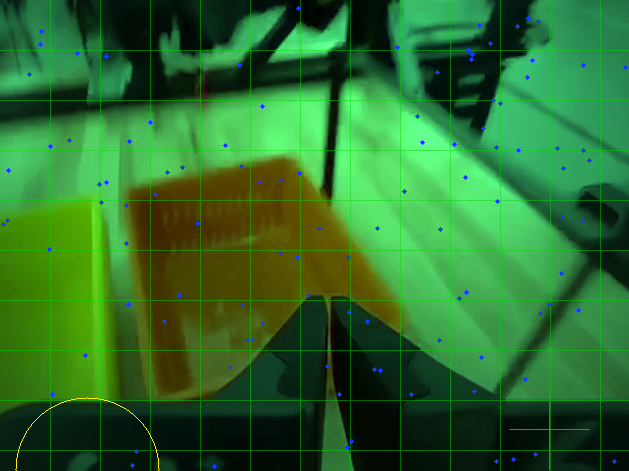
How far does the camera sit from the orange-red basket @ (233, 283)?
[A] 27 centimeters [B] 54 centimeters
[A]
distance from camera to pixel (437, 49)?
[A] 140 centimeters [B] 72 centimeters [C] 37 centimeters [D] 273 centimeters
[B]
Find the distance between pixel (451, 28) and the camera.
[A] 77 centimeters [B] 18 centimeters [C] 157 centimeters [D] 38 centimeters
[A]
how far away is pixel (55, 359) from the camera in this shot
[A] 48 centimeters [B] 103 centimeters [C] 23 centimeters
[C]
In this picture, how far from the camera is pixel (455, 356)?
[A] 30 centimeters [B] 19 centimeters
[A]
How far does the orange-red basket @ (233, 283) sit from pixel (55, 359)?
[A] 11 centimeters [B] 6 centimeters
[A]
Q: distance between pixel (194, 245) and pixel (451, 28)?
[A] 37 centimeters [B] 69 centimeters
[B]
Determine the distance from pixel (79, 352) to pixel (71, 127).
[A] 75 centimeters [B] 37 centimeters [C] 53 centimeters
[B]
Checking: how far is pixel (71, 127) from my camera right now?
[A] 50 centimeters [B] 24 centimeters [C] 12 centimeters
[A]
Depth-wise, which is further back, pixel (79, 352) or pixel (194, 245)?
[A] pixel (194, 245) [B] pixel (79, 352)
[A]
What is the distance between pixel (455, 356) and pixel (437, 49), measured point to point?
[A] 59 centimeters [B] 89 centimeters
[A]
